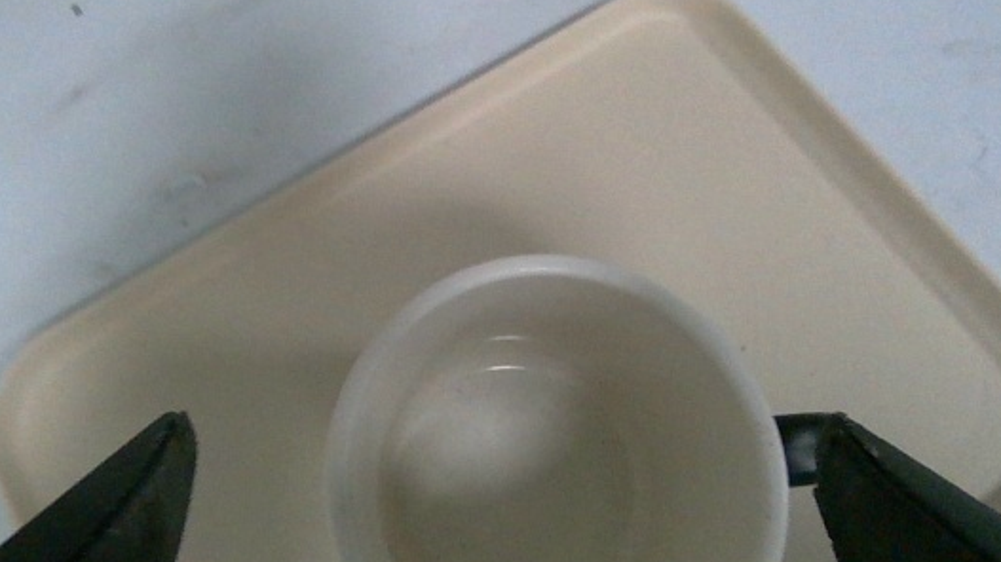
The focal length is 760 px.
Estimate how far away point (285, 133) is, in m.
0.282
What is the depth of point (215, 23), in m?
0.299
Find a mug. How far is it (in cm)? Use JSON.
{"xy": [555, 477], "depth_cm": 23.6}
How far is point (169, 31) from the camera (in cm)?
29.8
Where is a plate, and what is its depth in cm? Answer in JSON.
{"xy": [650, 154], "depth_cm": 27.6}
